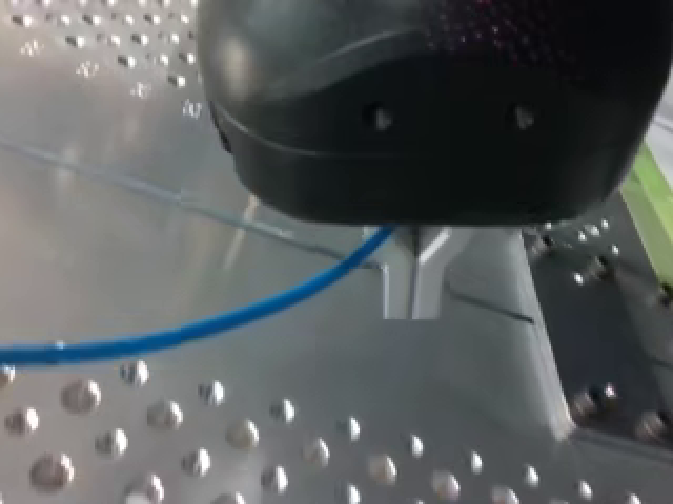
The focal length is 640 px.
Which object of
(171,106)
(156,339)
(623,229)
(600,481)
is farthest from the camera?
(623,229)

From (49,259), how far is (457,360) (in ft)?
0.429

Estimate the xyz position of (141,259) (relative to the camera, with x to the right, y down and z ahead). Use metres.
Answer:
(-0.058, 0.002, 0.195)

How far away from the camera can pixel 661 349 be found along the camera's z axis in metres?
0.269

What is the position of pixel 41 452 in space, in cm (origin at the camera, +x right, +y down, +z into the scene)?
(-6.5, 4.5, 14.4)

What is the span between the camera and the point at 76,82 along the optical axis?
241 millimetres

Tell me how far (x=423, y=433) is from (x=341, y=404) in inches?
1.05

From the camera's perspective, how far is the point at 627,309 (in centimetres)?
27.7

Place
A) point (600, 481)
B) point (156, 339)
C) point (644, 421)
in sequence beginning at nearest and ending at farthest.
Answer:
point (156, 339)
point (600, 481)
point (644, 421)

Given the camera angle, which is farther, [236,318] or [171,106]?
[171,106]

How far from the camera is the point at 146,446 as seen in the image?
154 mm

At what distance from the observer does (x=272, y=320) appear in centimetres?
19.7

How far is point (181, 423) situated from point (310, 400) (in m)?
0.037

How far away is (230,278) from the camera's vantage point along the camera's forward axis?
0.667 ft

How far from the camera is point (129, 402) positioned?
16.0 centimetres

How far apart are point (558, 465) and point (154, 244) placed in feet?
0.476

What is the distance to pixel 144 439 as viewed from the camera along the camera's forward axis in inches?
6.10

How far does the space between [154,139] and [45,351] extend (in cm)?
9.9

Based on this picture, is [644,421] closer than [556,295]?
Yes

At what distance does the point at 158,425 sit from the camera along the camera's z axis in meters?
0.159

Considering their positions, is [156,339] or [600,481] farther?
[600,481]

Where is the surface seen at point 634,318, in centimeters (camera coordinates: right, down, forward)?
(13.2, 2.9, 27.8)
